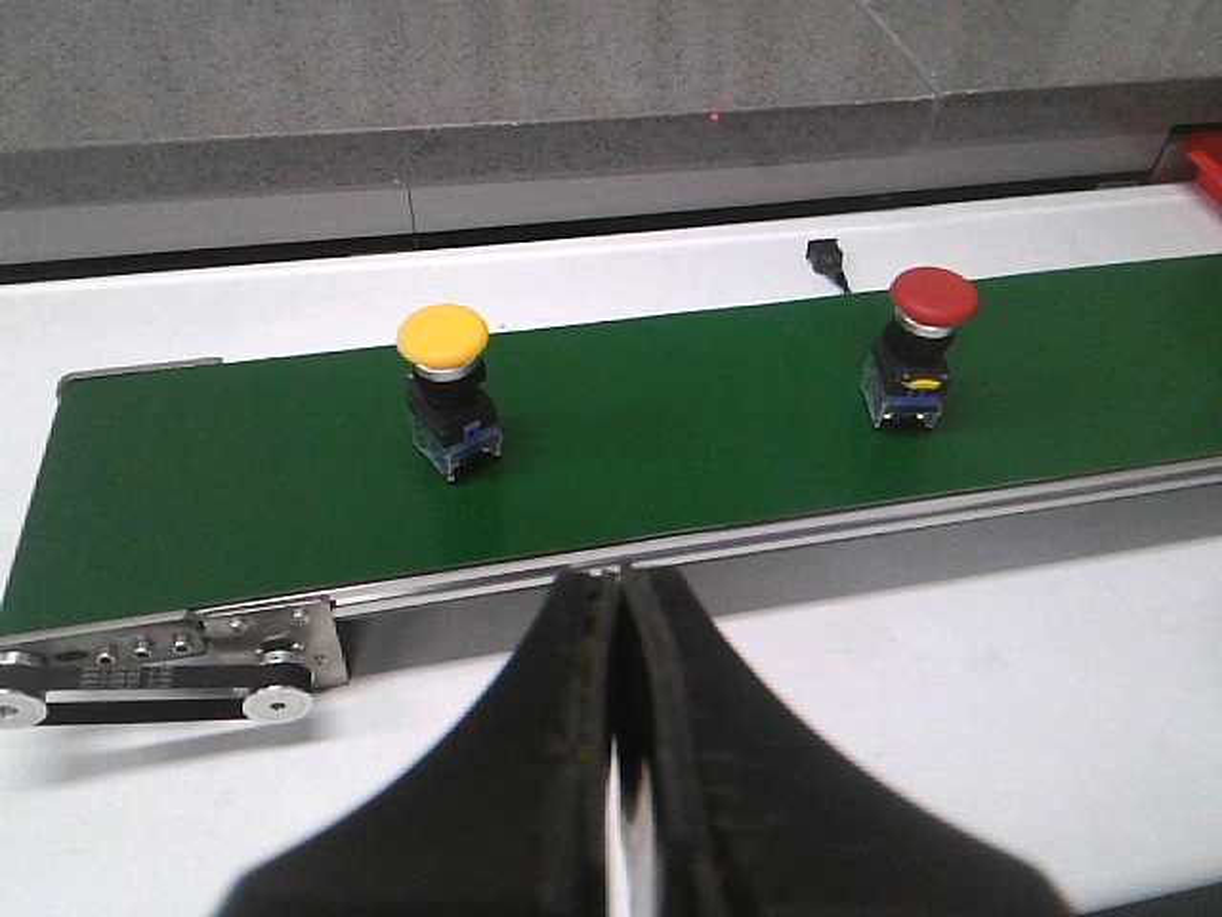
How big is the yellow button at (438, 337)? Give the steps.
Real span ~ 3.6 cm
Endpoints: (398, 337), (487, 337)
Span in the image = 487 - 398 = 89 px
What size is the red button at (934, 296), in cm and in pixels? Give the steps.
Real span ~ 3.8 cm
Endpoints: (890, 291), (979, 302)
Span in the image = sqrt((979 - 890)**2 + (302 - 291)**2) = 90 px
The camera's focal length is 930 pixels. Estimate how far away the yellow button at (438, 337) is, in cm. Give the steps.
Depth = focal length * real span / span in the image = 930 * 3.6 / 89 = 37.6 cm
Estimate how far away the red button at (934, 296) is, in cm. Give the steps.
Depth = focal length * real span / span in the image = 930 * 3.8 / 90 = 39.3 cm
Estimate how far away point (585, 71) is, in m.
0.659
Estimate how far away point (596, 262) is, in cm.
66.2
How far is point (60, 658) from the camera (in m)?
0.366
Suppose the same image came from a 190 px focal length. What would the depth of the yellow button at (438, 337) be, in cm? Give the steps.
Depth = focal length * real span / span in the image = 190 * 3.6 / 89 = 7.7 cm
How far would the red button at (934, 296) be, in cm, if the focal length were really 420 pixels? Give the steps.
Depth = focal length * real span / span in the image = 420 * 3.8 / 90 = 17.7 cm
